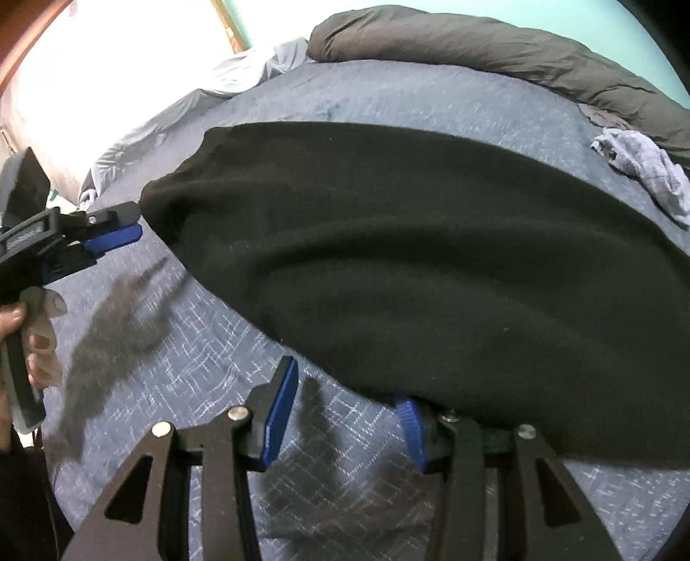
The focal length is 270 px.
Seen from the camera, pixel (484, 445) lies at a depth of 6.4 centimetres.
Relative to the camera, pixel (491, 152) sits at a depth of 13.9 centimetres.
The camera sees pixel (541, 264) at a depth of 10.3 centimetres.
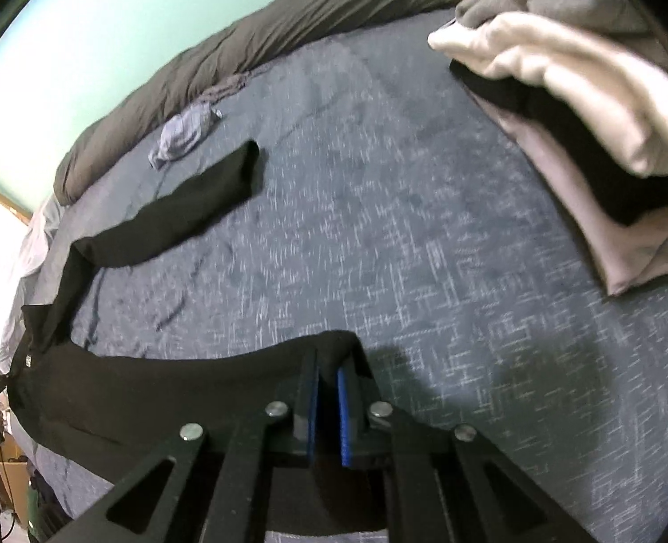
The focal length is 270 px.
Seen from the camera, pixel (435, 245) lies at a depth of 18.0 centimetres.
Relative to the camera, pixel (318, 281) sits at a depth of 20.5 centimetres.
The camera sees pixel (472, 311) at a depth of 14.7 centimetres.
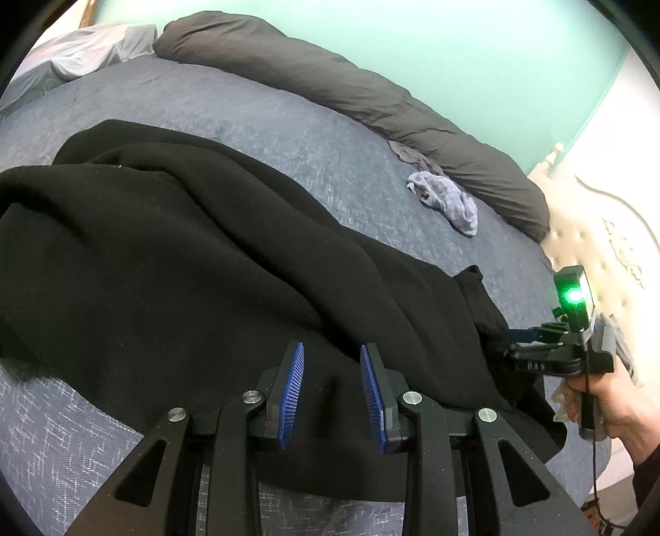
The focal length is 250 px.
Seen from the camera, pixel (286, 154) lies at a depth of 36.5 centimetres.
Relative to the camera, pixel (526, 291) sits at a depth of 56.6 centimetres.
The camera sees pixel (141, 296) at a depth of 12.5 centimetres.
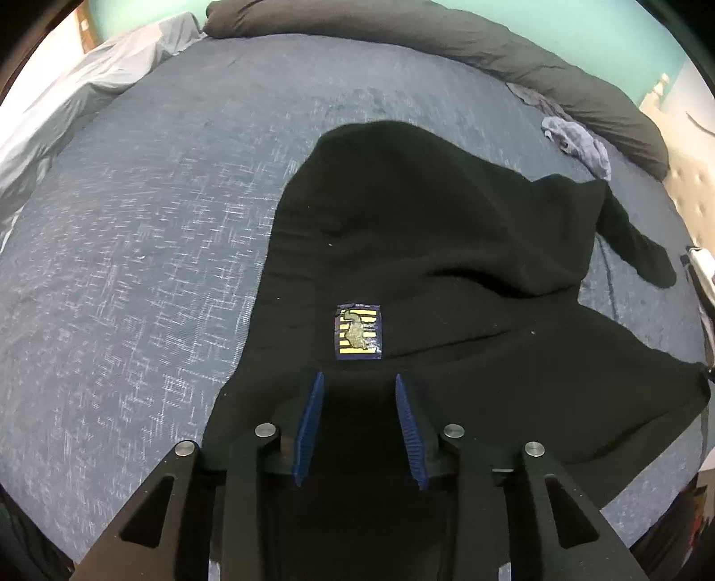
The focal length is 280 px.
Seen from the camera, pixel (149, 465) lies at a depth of 11.9 centimetres.
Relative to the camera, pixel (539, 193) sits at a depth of 24.3 centimetres.
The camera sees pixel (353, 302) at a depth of 17.3 centimetres.
